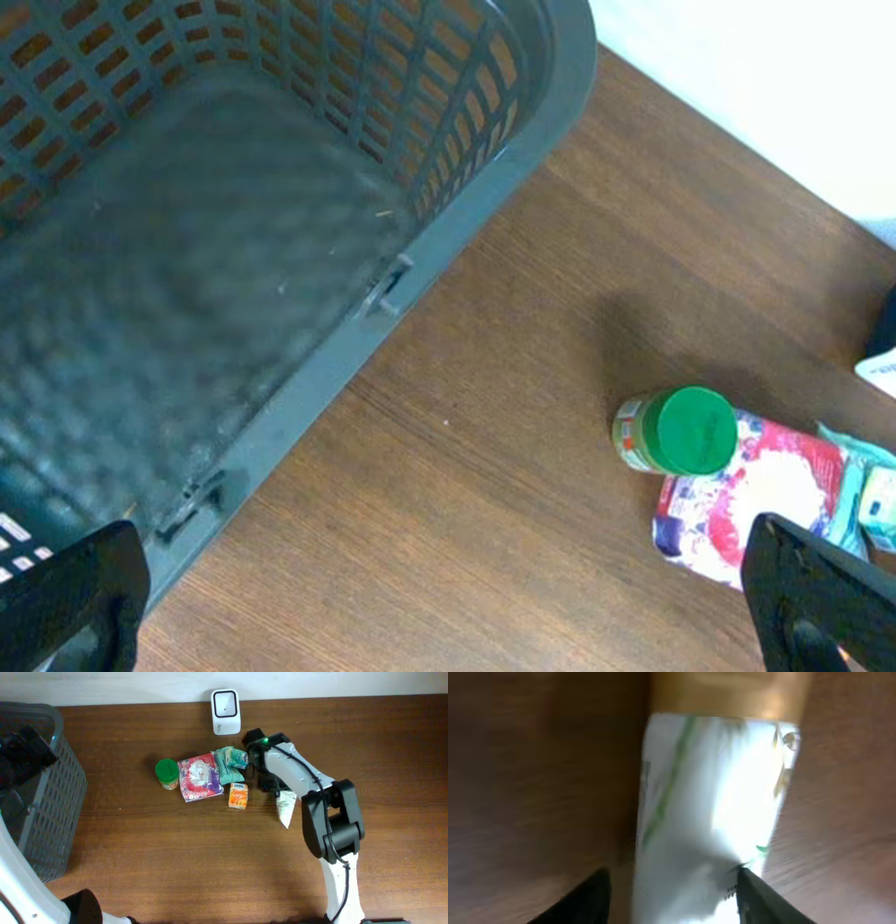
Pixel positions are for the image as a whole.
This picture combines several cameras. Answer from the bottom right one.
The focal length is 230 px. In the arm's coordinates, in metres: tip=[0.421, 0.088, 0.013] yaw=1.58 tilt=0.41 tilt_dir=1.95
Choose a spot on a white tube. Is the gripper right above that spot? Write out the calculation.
White tube: at (713, 812)
Spot straight below the gripper: (669, 880)
Gap right in the picture ≈ 0.012 m
Gap up in the picture ≈ 0.032 m
Picture right, in the arm's axes = (cos(yaw), sin(yaw)) = (cos(1.58), sin(1.58)) = (-0.009, 1.000)
Picture up, in the arm's axes = (-sin(yaw), cos(yaw)) = (-1.000, -0.009)
Move = gap right × picture right + gap up × picture up = 0.012 × (-0.009, 1.000) + 0.032 × (-1.000, -0.009) = (-0.032, 0.012) m
Goal = tip + move = (0.421, 0.088) + (-0.032, 0.012) = (0.389, 0.100) m
Length of the move = √((-0.032)² + 0.012²) = 0.034 m
Lined up (within 0.02 m)? 0.034 ≥ 0.02, so no
